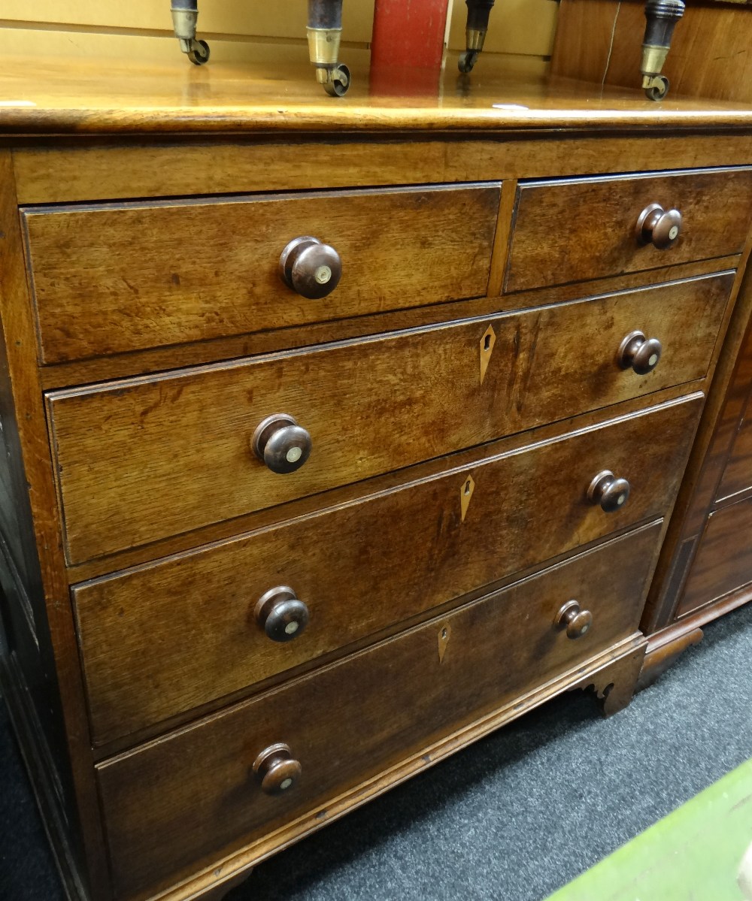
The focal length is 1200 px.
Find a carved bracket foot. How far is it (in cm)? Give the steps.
Pixel: (616, 681)
Edge pixels: (598, 702), (647, 642)
Apparent size = √((647 - 598)² + (702 - 642)²) = 77 px
True size ≈ 14.1 cm
Depth = focal length × true size / apparent size = 1200 × 14.1 / 77 = 219.7 cm
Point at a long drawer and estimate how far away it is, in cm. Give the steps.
Pixel: (356, 408)
Edge pixels: (59, 484), (719, 316)
Apparent size = √((719 - 59)² + (484 - 316)²) = 681 px
True size ≈ 84.0 cm
Depth = focal length × true size / apparent size = 1200 × 84.0 / 681 = 148.0 cm
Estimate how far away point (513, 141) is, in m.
1.47
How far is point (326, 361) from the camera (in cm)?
143.4
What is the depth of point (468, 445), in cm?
164.3
